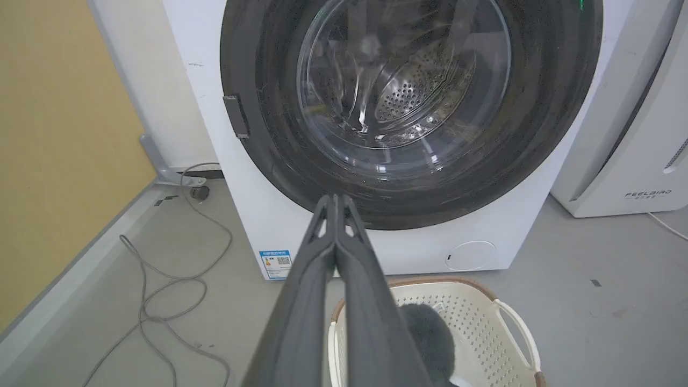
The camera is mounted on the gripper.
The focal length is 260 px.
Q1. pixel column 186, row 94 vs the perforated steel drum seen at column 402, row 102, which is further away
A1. Pixel column 186, row 94.

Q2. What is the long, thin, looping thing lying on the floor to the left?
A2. It's a grey cable.

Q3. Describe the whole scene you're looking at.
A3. A white machine with a big round dark-rimmed door stands on a grey floor, with a pale holey container holding something dark and fluffy in front of it. A loose cord lies in loops on the left beside a tan panel, and part of another white unit shows on the right. My closed gripper fingers reach up into the middle of the view.

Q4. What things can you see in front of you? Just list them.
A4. Washing machine, basket, grey cable, yellowish panel, white appliance

